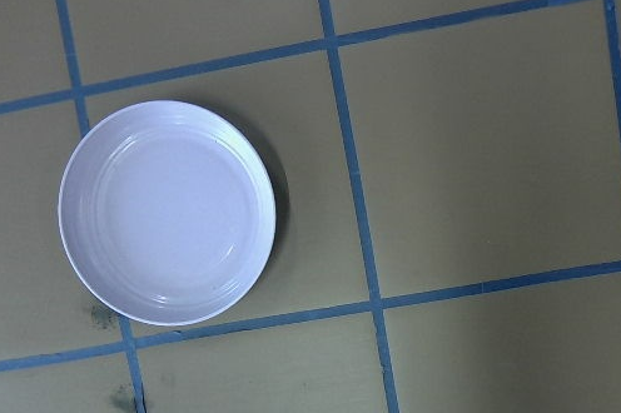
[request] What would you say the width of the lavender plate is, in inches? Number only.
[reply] 7.8
